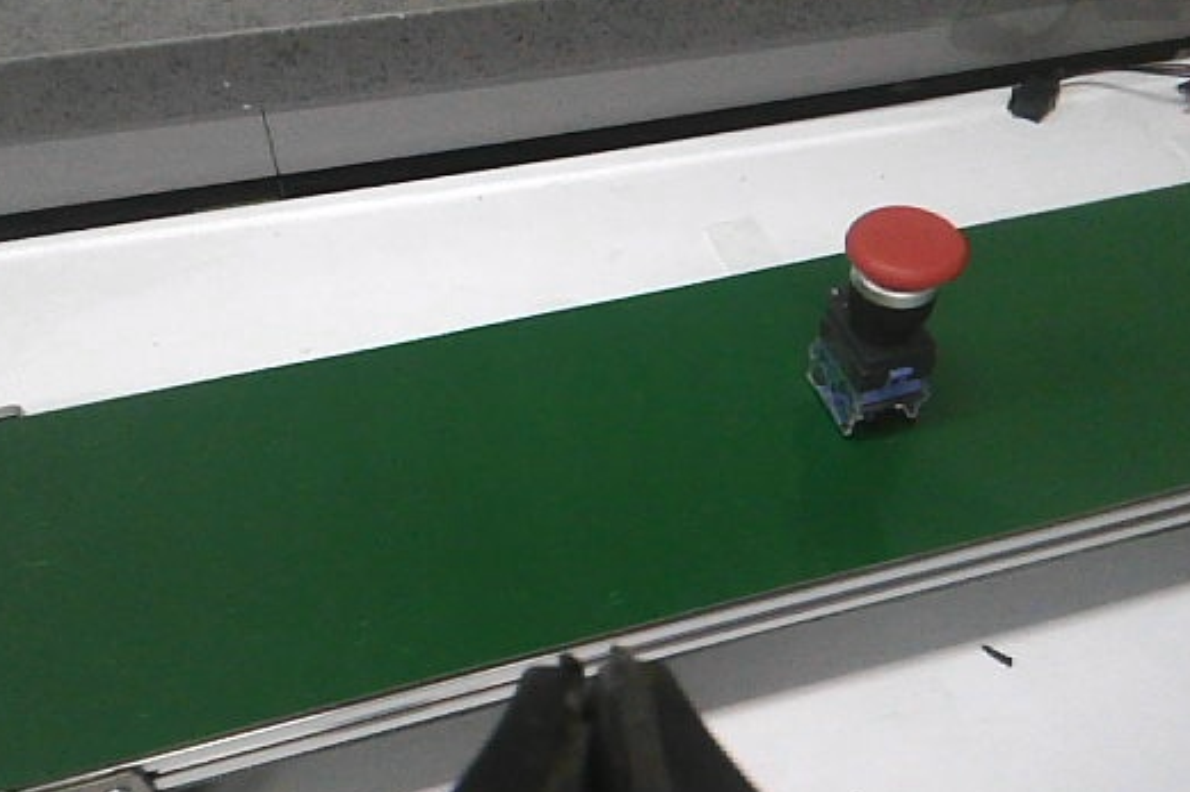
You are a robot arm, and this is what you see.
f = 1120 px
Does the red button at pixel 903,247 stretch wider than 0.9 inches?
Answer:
Yes.
